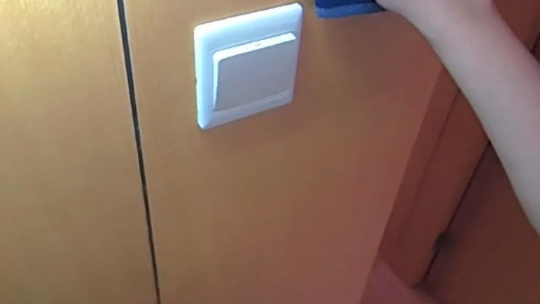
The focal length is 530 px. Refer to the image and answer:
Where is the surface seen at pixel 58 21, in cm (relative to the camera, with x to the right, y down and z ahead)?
(-12.1, -7.4, 30.8)

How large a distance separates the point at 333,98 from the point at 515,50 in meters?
0.167

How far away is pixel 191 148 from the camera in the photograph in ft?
1.410

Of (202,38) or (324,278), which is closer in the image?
(202,38)

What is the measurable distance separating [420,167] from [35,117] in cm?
140.0

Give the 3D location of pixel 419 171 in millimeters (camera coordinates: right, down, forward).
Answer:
(459, 60, 1604)

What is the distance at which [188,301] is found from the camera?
56.4 cm

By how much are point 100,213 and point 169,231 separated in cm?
8.3

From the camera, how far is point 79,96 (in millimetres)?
346

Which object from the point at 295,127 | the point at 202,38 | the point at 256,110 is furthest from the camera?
the point at 295,127

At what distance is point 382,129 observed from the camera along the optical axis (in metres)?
0.578

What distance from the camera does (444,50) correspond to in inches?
15.04

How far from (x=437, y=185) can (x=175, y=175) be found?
4.258ft

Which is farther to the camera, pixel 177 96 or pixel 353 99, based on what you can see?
pixel 353 99

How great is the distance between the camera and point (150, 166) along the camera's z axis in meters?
0.416

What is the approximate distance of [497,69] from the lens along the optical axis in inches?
14.83

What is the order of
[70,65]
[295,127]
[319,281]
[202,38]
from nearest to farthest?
[70,65] → [202,38] → [295,127] → [319,281]

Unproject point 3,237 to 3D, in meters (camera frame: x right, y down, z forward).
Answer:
(-0.190, 0.061, 0.376)

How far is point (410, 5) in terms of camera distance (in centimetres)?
37.0

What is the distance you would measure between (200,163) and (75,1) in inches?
7.07

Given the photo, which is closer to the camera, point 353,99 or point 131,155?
point 131,155

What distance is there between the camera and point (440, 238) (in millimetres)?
1683

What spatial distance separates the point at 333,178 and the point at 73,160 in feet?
1.014
